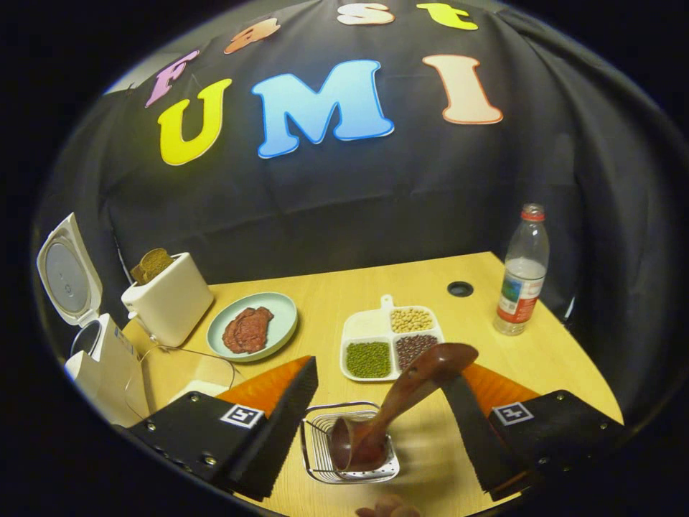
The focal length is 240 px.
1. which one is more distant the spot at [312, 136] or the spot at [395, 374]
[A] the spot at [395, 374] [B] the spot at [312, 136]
B
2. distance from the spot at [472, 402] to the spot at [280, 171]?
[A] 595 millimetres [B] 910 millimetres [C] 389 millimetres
A
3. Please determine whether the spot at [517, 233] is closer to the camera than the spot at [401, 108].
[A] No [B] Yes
B
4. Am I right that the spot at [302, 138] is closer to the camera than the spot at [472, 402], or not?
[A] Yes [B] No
B
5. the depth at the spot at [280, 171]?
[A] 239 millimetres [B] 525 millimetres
B
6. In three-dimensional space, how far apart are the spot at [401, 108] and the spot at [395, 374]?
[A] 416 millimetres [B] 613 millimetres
B
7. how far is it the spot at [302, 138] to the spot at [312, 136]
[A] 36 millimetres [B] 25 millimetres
B
